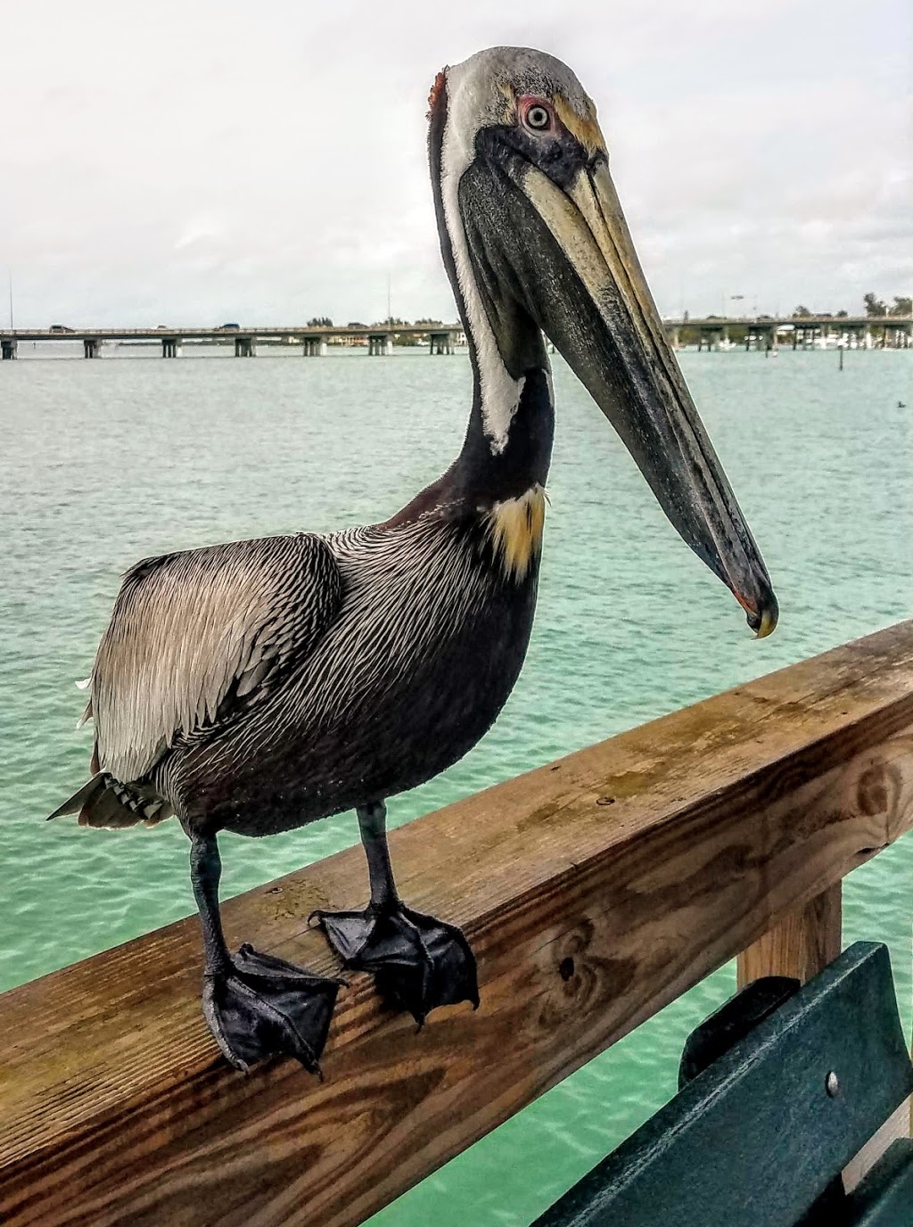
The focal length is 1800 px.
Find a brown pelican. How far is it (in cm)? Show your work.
Position in the image: (410, 586)
Endpoints: (204, 1012), (602, 136)
Apparent span = √((602 − 204)² + (1012 − 136)²) = 962 px
True span ≈ 68.0 cm
Distance from the camera = focal length × true span ÷ apparent span = 1800 × 68.0 ÷ 962 = 127.2 cm
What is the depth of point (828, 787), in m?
1.863
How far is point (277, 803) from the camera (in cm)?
128.4
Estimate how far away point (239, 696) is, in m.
1.283
